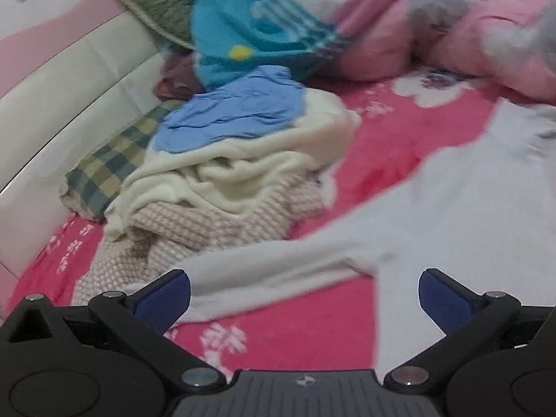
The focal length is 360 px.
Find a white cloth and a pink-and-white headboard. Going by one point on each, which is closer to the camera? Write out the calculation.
White cloth: at (227, 175), depth ≈ 50.2 cm
Pink-and-white headboard: at (37, 101), depth ≈ 76.4 cm
Compare the depths: 50.2 < 76.4
Answer: white cloth
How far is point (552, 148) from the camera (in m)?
0.394
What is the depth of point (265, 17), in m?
0.697
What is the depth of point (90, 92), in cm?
88.8
